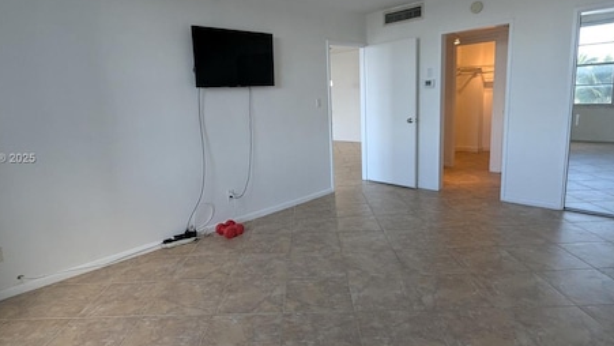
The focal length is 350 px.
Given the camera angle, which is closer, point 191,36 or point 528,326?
point 528,326

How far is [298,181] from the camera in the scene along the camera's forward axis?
445 cm

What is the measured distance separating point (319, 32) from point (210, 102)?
5.81 ft

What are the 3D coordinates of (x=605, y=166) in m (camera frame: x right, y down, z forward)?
(3.08, -0.07, 3.74)

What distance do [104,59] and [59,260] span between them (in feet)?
5.35

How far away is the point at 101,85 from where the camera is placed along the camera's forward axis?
275 centimetres

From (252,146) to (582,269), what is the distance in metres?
3.05

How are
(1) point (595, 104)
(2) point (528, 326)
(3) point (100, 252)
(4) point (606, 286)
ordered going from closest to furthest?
(2) point (528, 326)
(4) point (606, 286)
(3) point (100, 252)
(1) point (595, 104)

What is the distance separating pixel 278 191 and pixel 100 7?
2530 mm

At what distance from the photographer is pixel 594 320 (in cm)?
210

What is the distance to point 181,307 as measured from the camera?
2.36m

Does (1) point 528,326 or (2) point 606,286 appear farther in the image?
(2) point 606,286

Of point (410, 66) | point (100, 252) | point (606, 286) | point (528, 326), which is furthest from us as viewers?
point (410, 66)

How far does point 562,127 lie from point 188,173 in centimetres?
386

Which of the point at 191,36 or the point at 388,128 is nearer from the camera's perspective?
the point at 191,36

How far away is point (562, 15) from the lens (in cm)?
352

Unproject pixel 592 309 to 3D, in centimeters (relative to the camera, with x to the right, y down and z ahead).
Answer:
(171, 82, 220)

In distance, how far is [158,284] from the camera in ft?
8.74

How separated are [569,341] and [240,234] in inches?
104

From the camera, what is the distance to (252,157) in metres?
3.89

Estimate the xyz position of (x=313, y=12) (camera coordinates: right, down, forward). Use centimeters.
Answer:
(8, -196, 423)

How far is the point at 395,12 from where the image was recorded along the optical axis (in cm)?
465

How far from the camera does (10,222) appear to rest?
8.09 feet
